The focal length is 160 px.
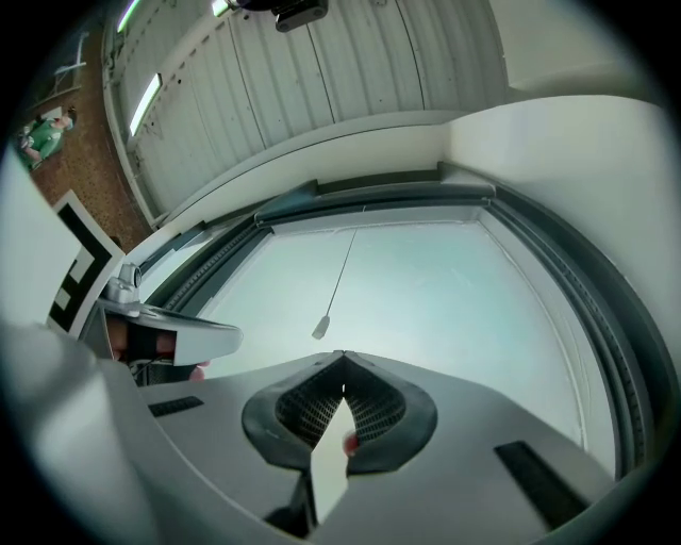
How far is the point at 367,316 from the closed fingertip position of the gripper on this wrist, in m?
0.15

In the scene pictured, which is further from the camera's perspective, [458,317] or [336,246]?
[336,246]

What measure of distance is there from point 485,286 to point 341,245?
35.7cm

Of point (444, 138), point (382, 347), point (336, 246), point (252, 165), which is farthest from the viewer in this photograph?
point (252, 165)

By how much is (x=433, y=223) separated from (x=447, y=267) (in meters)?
0.22

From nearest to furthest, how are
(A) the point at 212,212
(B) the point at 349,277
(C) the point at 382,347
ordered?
(C) the point at 382,347
(B) the point at 349,277
(A) the point at 212,212

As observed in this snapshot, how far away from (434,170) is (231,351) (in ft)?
4.24

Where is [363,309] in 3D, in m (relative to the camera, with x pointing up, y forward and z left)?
(-0.061, 0.262, -0.033)

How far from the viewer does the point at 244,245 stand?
1.647ft

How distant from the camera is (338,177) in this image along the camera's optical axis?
1075 millimetres

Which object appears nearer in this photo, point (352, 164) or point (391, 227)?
point (391, 227)

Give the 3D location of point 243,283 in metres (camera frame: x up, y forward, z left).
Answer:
(-0.030, 0.402, 0.277)

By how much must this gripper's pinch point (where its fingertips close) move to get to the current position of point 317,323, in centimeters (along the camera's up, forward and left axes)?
(-3.0, 15.1, 3.6)

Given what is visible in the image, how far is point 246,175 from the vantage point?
1.18 m

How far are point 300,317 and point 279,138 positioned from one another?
165.3 cm

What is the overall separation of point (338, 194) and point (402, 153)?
20.25 inches

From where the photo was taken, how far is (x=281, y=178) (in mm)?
1154

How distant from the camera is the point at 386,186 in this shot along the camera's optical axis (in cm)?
97.7

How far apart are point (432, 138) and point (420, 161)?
0.17 meters

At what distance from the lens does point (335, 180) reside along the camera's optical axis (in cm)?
109.0

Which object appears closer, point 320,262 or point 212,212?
point 320,262

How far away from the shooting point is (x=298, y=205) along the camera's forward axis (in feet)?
1.71

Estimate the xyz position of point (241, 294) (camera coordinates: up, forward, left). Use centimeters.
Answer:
(-5.4, 36.3, 25.8)

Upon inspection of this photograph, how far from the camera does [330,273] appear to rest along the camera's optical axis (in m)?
0.36

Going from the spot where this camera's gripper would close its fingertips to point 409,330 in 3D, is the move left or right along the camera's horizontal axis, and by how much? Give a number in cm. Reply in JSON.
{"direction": "right", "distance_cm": 10.1}

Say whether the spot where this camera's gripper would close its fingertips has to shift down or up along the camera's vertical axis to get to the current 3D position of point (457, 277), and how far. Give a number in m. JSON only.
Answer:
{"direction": "up", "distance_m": 0.044}

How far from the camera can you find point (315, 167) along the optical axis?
1057 millimetres
